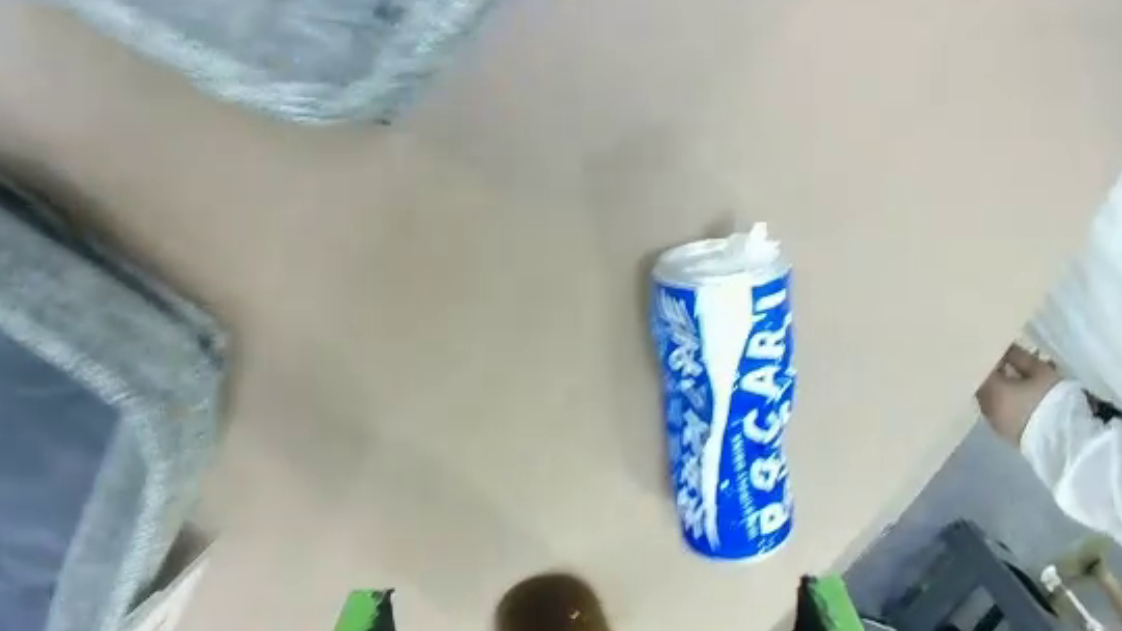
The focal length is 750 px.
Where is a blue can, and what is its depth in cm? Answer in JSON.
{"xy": [722, 320], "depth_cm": 25.7}
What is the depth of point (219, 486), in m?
0.289
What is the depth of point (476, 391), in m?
0.299
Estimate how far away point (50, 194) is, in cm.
22.4
